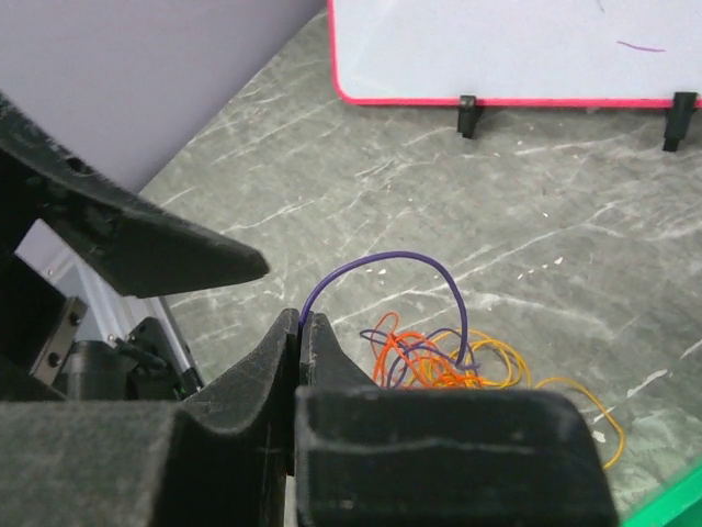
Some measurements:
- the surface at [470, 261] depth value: 405 millimeters
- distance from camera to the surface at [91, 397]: 363 millimeters
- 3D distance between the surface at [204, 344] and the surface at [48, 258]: 289 millimeters
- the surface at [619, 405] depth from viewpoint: 336 millimeters
